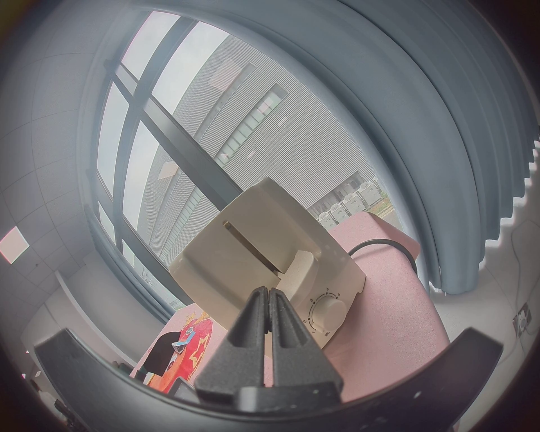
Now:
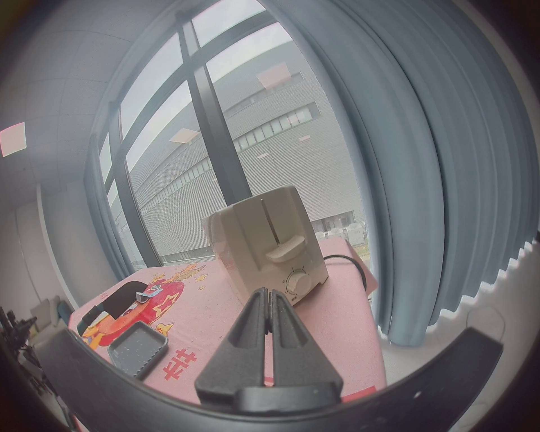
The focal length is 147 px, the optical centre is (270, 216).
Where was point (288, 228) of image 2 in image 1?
[285, 244]
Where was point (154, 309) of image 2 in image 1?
[191, 358]
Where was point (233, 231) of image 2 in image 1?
[200, 286]
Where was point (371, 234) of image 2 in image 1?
[393, 191]
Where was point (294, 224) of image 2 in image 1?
[290, 235]
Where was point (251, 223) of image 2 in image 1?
[221, 264]
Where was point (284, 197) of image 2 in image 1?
[258, 202]
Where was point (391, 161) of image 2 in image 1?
[382, 99]
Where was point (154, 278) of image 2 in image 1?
[187, 320]
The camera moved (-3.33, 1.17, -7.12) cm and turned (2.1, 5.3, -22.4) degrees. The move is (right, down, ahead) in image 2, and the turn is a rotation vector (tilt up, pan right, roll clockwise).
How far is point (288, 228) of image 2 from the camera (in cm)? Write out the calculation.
Match in image 1: (285, 244)
Lens distortion: small
Corrected for the turn = (285, 244) rotated by (-2.1, -5.3, 22.4) degrees = (259, 250)
Parallax in x = 259 − 288 = -29 px
Pixels from centre = 259 − 270 = -11 px
Depth = (focal length × move right − pixels from centre × move ahead) / parallax = (147 × (-3.33) − (-11) × (-7.12)) / (-29) = (-489.51 − 78.32) / (-29) = -567.83 / (-29) = 19.6 cm
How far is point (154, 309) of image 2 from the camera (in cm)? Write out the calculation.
Match in image 1: (191, 358)
Lens distortion: too large to triangulate
Depth ≈ 27.0 cm
